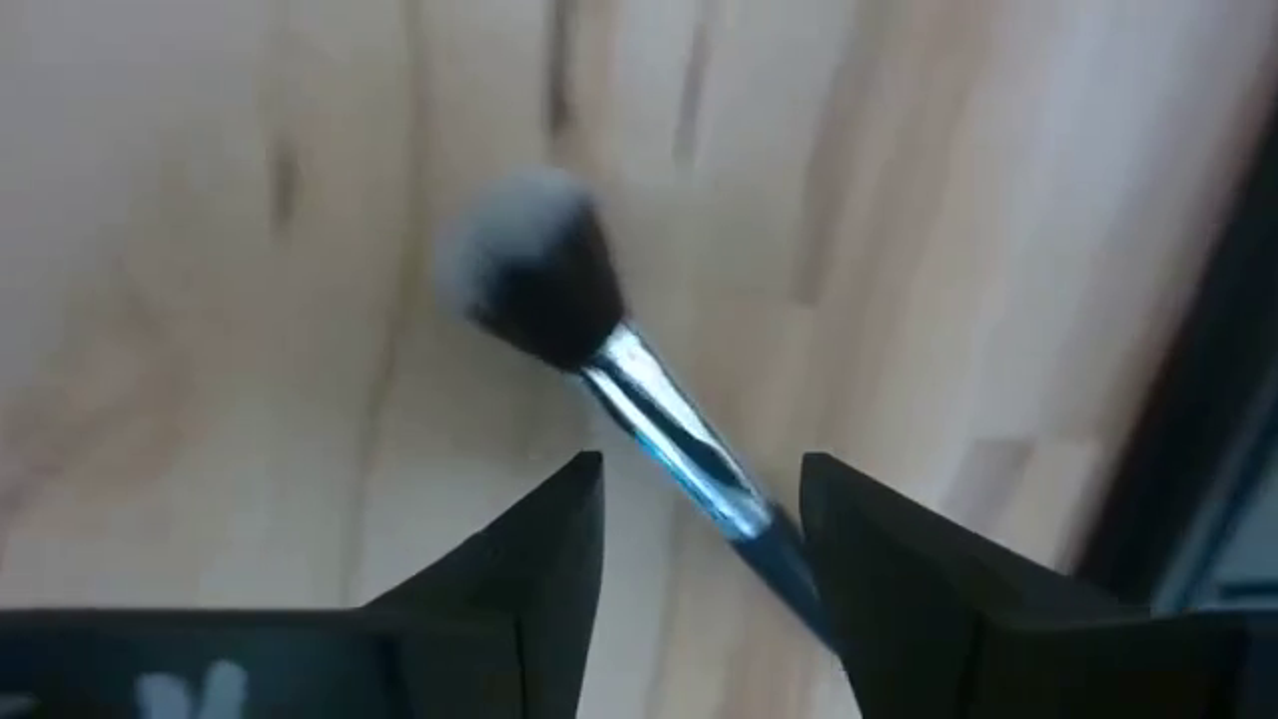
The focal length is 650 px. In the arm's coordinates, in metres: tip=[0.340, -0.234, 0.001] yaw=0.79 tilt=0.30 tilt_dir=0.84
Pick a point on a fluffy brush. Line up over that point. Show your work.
Fluffy brush: pixel (600, 340)
Going straight down, the gripper lands at: (687, 452)
Error right in the picture: about -0.015 m
Error up in the picture: about 0.023 m
Picture right, in the arm's axes = (cos(yaw), sin(yaw)) = (cos(0.79), sin(0.79)) = (0.704, 0.710)
Picture up, in the arm's axes = (-sin(yaw), cos(yaw)) = (-0.710, 0.704)
Move = error right * picture right + error up * picture up = -0.015 * (0.704, 0.710) + 0.023 * (-0.710, 0.704) = (-0.027, 0.006) m
New position = tip + move = (0.340, -0.234) + (-0.027, 0.006) = (0.313, -0.228) m
Length of the move = sqrt((-0.027)^2 + 0.006^2) = 0.028 m
Lined up already (within 0.02 m)? 0.028 >= 0.02, so no
